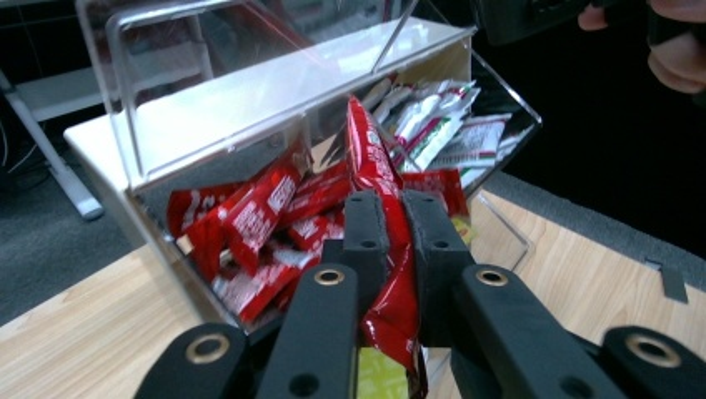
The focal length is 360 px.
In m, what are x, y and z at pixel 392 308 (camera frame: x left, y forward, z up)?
(-0.008, 0.076, -0.023)

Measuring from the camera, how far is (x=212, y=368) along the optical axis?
5.2 cm

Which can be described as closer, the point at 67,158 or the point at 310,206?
the point at 310,206

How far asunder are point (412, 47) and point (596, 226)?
4.408ft

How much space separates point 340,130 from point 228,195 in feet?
0.296

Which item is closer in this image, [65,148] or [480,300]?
[480,300]

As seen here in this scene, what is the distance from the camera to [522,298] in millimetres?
64

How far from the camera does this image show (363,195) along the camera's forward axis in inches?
3.84

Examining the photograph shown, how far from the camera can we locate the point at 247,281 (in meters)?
0.144

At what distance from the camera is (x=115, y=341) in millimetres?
349

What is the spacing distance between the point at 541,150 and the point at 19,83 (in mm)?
1923

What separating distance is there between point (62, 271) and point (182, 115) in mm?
1356

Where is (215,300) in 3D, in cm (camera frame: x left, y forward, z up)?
(5.3, 13.8, -3.8)

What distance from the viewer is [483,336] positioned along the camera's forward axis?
0.197 ft

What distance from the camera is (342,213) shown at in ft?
0.601

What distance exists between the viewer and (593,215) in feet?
4.332

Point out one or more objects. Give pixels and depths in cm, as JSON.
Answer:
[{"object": "red sachet", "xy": [375, 167], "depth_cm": 12.3}, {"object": "raised lid", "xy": [275, 92], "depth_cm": 19.0}]

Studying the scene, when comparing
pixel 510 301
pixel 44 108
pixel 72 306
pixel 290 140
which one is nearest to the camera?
pixel 510 301
